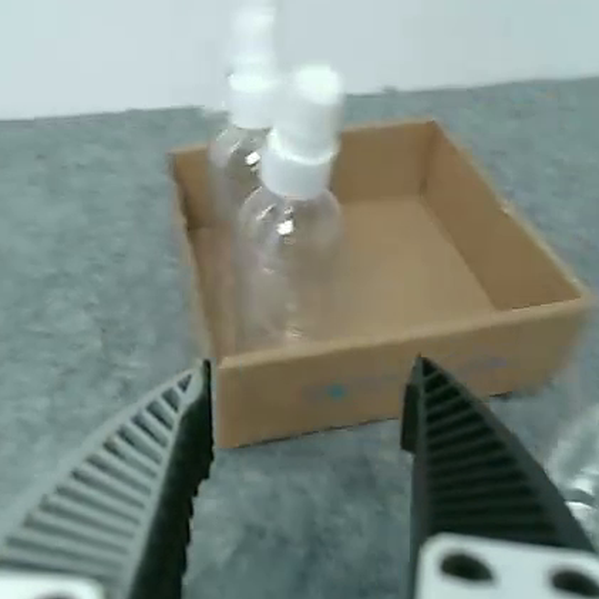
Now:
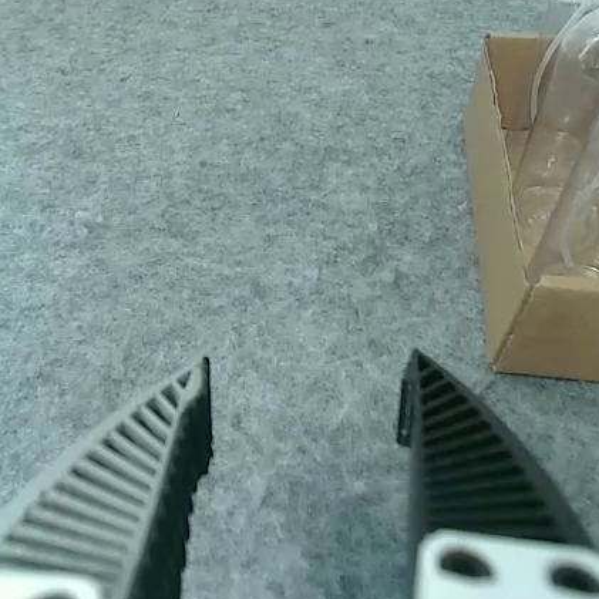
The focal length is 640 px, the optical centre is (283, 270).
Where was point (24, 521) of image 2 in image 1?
on the gripper
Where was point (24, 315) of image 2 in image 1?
out of view
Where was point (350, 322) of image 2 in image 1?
hidden
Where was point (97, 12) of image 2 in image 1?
out of view
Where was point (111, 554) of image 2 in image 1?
on the gripper
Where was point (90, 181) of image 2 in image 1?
out of view
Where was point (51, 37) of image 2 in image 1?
out of view
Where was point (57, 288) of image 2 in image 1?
out of view
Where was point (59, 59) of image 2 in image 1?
out of view
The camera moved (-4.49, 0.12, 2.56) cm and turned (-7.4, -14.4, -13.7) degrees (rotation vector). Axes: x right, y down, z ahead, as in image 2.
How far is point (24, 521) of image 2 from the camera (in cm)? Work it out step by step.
In image 1: it moves with the camera, so can't triangulate
Estimated depth ≈ 8.8 cm
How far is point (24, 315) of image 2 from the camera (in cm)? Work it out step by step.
In image 1: out of view, so can't triangulate
Estimated depth ≈ 23.9 cm
